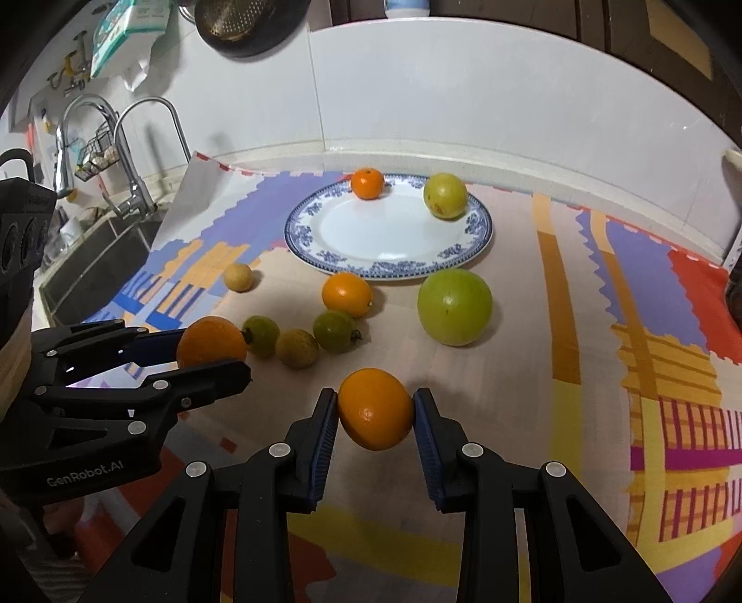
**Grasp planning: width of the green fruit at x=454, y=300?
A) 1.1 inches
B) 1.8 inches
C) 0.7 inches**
B

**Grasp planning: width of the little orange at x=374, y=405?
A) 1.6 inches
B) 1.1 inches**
B

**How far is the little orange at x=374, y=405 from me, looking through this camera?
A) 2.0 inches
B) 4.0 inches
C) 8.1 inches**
B

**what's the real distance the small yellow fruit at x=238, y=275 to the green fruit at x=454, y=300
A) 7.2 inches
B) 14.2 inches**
A

